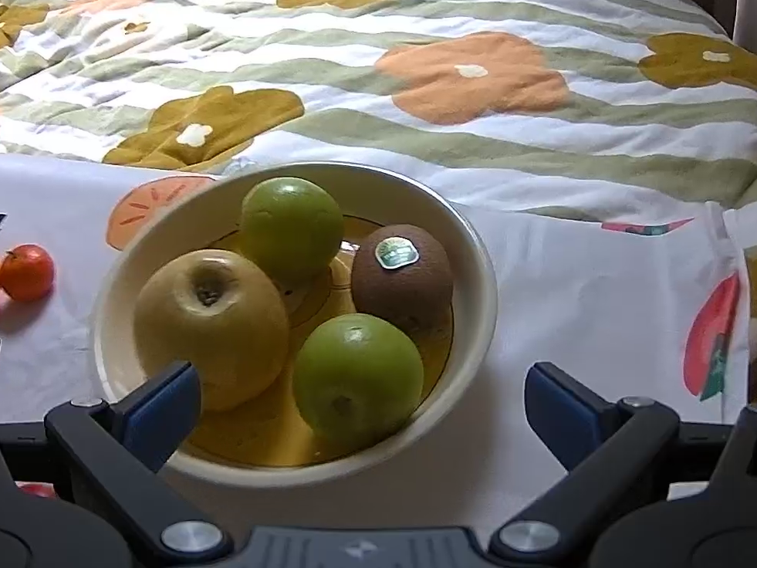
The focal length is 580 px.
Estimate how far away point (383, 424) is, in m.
0.215
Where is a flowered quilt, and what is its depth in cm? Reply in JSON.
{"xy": [533, 88], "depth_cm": 78.9}
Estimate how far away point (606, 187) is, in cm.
61.1
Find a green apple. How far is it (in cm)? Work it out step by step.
Location: (357, 373)
Opposite edges: (321, 434), (393, 325)
Size in pixels = √((393 - 321)² + (434 - 325)²) = 131 px
Physical size ≈ 5.3 cm
Depth = focal length × physical size / size in pixels = 580 × 5.3 / 131 = 23.5 cm
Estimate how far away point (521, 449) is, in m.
0.236
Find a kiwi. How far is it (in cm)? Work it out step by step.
Location: (409, 290)
Opposite edges: (355, 254), (451, 297)
Size in pixels = √((451 - 355)² + (297 - 254)²) = 105 px
Physical size ≈ 5.1 cm
Depth = focal length × physical size / size in pixels = 580 × 5.1 / 105 = 28.2 cm
